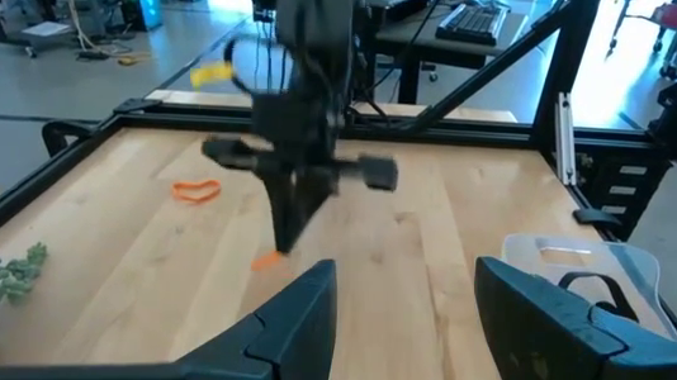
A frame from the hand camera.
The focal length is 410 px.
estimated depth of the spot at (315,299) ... 8 cm
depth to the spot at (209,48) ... 403 cm
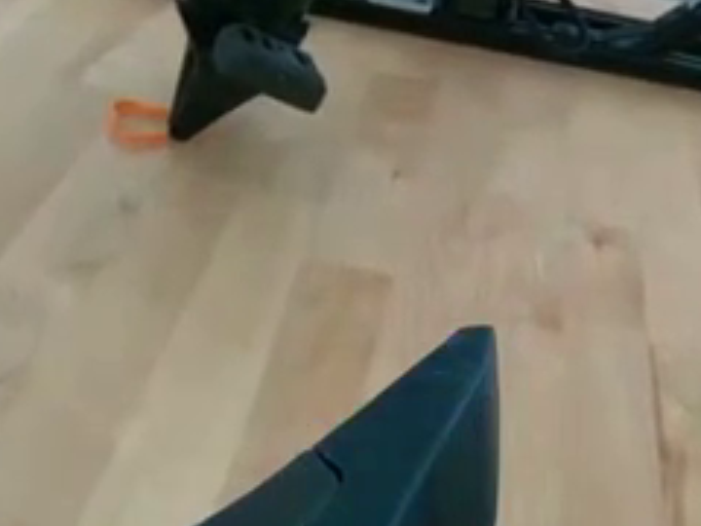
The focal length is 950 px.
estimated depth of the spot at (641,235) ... 56 cm
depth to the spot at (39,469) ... 41 cm
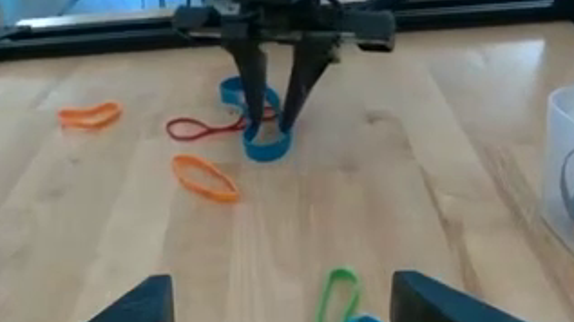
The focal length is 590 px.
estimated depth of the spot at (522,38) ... 68 cm
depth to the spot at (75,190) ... 45 cm
